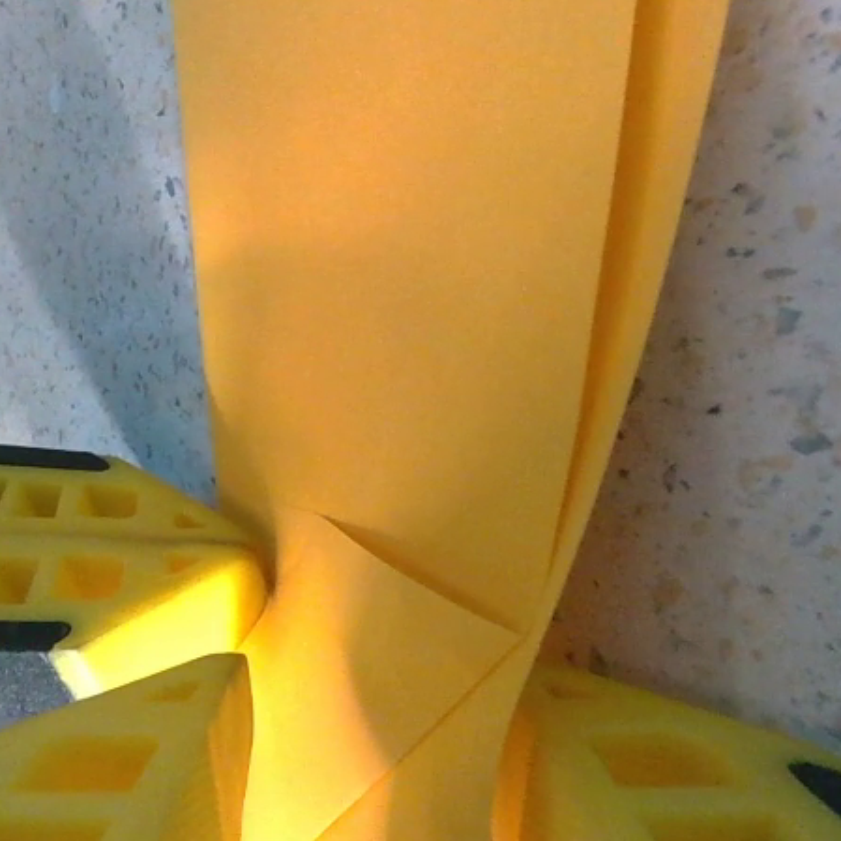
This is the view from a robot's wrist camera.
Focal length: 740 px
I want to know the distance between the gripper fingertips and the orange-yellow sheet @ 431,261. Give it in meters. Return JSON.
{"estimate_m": 0.056}

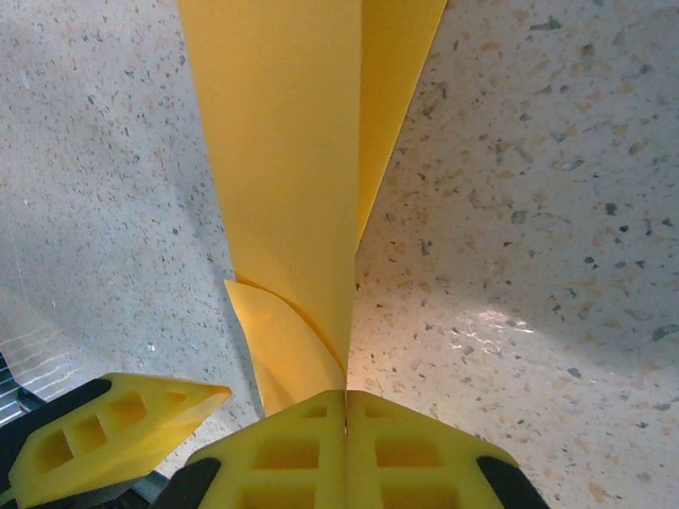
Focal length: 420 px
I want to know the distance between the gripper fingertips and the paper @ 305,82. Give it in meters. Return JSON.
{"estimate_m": 0.084}

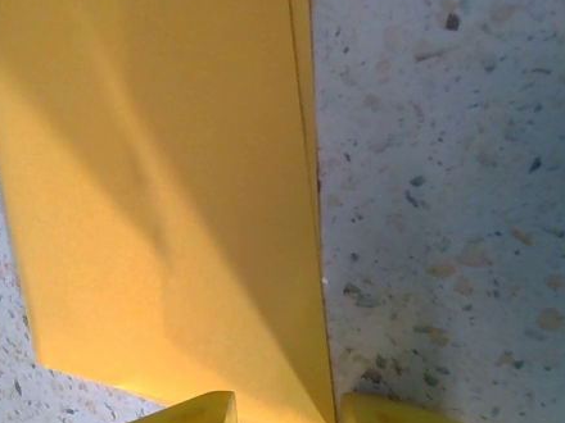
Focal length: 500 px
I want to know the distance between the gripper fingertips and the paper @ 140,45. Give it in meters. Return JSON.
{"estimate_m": 0.077}

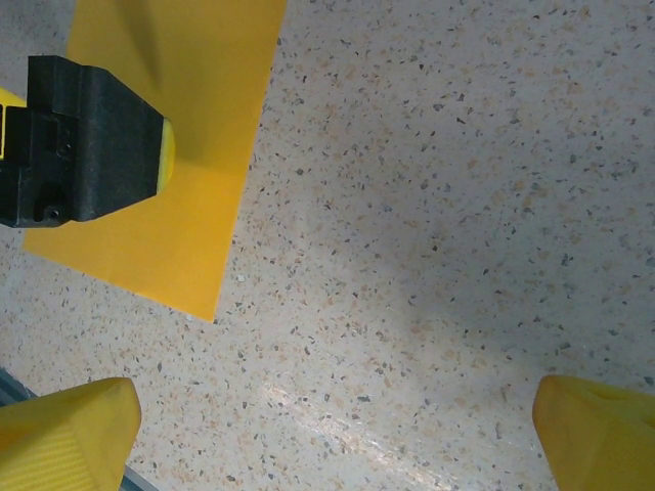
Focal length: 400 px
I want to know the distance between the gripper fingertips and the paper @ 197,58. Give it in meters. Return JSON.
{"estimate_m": 0.223}

